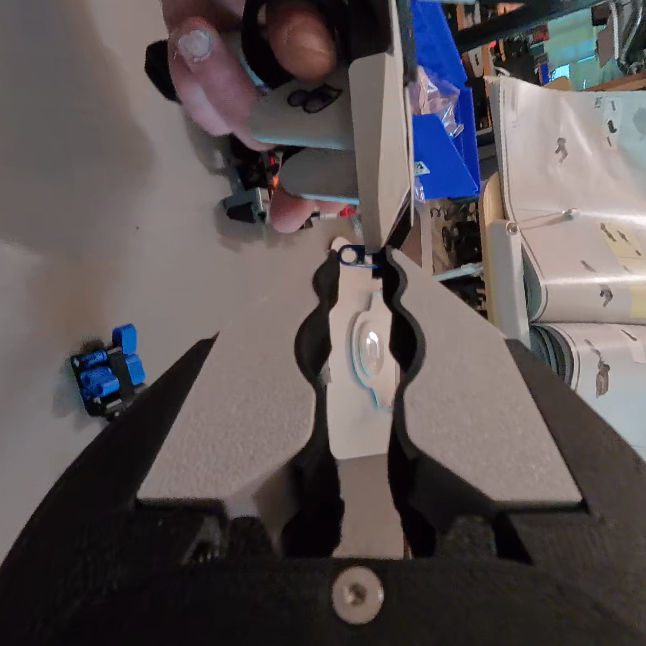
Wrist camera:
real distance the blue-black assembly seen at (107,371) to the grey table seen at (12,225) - 7.5 cm
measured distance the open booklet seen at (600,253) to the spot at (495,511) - 41.8 cm
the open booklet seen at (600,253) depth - 38.9 cm
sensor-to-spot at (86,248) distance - 22.9 cm
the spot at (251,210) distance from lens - 30.5 cm
